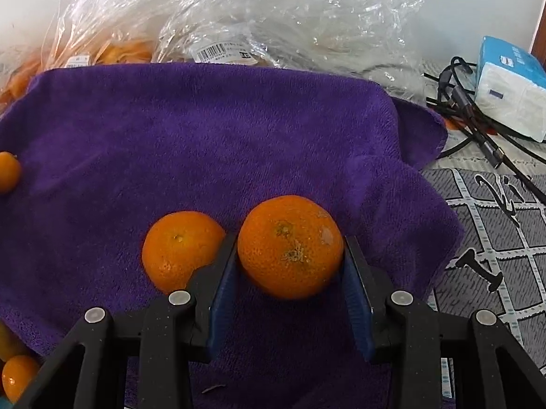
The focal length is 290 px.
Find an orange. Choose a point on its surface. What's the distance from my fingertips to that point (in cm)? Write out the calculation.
Where the fingertips would meet: at (292, 249), depth: about 12.9 cm
Orange: at (290, 245), depth: about 9.7 cm
Ahead = object depth - fingertip depth = 9.7 - 12.9 = -3.2 cm
Right of the fingertips: about -0.1 cm
Down from the fingertips: about -1.1 cm
Distance = sqrt(ahead^2 + right^2 + down^2) = sqrt((-3.2)^2 + (-0.1)^2 + (-1.1)^2) = 3.4 cm
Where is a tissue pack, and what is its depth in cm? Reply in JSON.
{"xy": [515, 94], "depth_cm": 20.8}
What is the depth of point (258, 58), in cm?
22.3
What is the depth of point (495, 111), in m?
0.230
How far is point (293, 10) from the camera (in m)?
0.250
